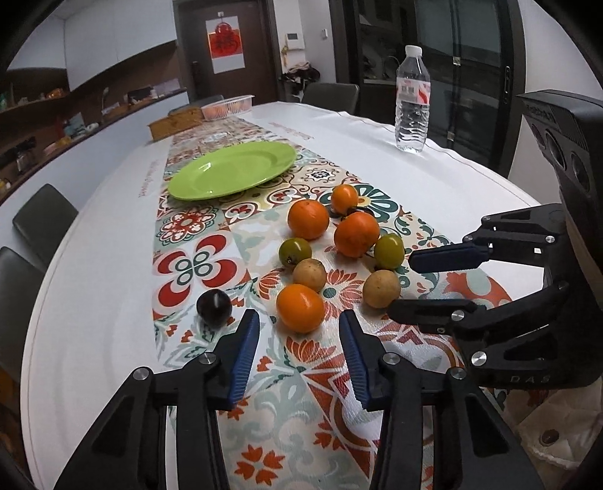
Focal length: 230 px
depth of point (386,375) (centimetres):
6.8
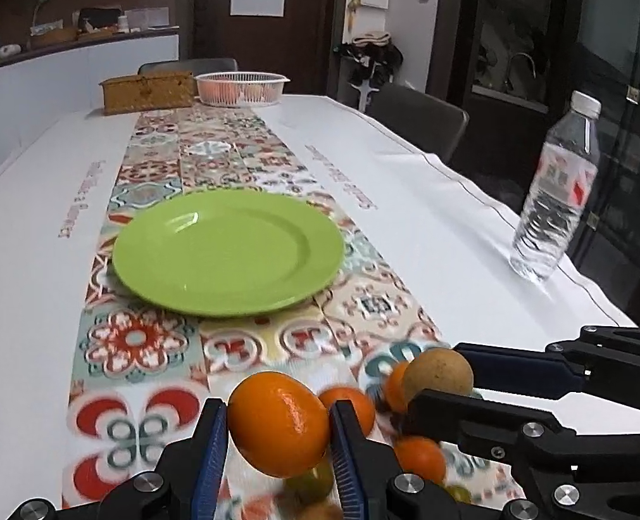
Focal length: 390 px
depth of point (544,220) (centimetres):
37.0
